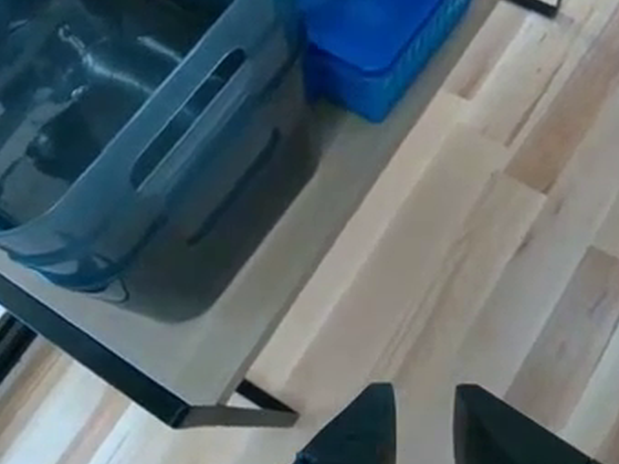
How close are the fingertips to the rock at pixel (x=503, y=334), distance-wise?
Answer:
This photo doesn't show any rock.
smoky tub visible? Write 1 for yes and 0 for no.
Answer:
1
